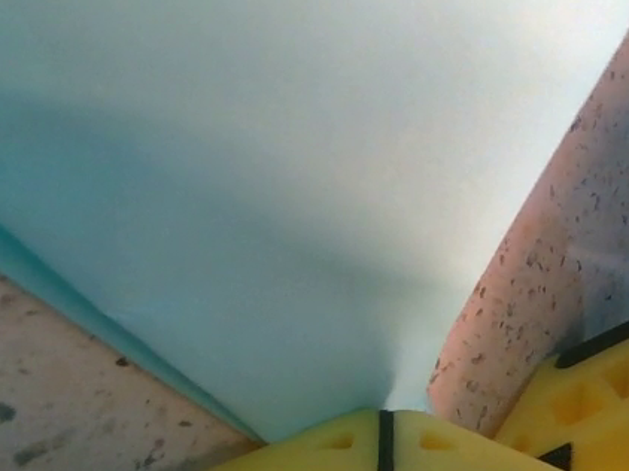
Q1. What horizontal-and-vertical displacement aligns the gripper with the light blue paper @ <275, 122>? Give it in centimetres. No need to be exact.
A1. Move 1 centimetre to the left and 5 centimetres up to align with the light blue paper @ <275, 122>.

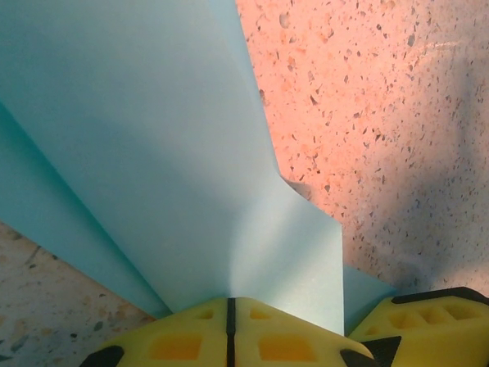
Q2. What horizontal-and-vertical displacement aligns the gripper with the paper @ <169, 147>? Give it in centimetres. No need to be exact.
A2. Move 1 centimetre to the left and 5 centimetres up to align with the paper @ <169, 147>.

